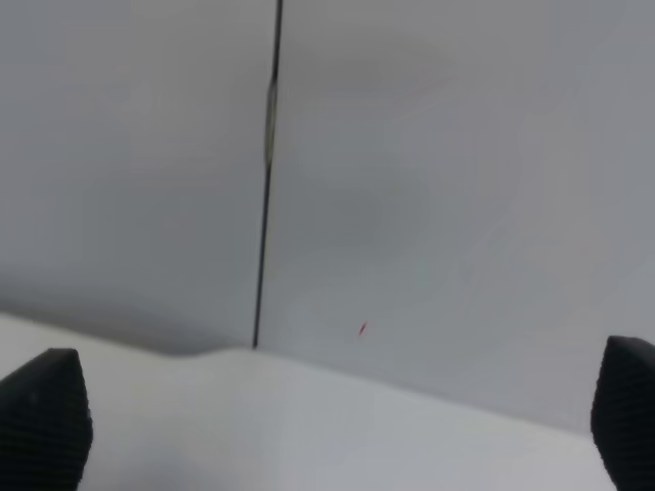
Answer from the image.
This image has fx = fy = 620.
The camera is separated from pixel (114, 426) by 0.383 metres.
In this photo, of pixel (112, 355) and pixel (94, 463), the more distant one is pixel (112, 355).
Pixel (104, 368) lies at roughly 0.414 metres from the camera.
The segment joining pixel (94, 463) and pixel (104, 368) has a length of 0.068 metres.
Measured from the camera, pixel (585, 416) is 0.420 metres away.
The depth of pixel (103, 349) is 0.426 metres.
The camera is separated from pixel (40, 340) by 0.427 metres.
